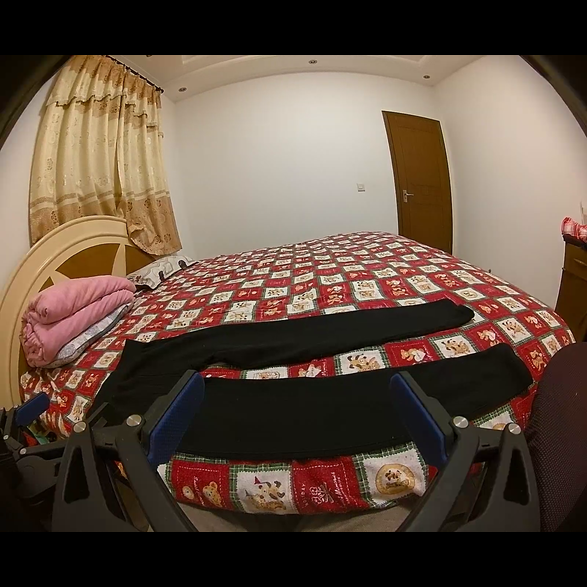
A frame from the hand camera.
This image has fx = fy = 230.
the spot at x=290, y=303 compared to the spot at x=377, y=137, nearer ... the spot at x=290, y=303
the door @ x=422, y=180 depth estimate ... 2058 mm
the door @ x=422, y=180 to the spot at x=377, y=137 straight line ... 730 mm
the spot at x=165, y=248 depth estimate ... 1557 mm
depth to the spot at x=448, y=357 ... 320 mm
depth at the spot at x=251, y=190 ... 2096 mm
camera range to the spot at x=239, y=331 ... 488 mm
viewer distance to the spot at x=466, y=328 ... 372 mm
